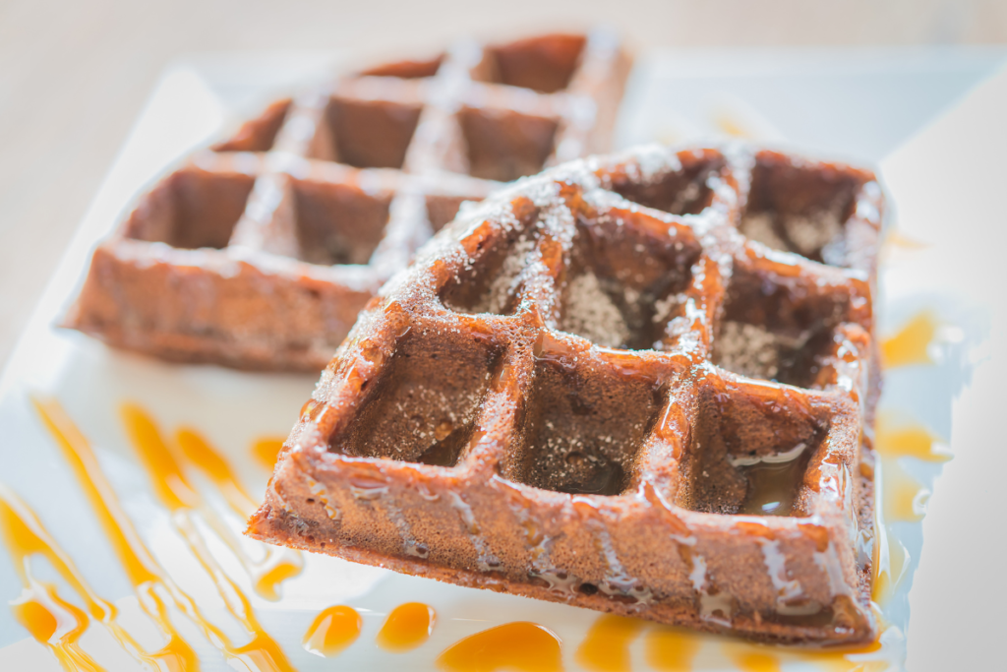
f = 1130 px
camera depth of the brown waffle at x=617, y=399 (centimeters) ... 17.3
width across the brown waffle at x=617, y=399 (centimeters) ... 9.2
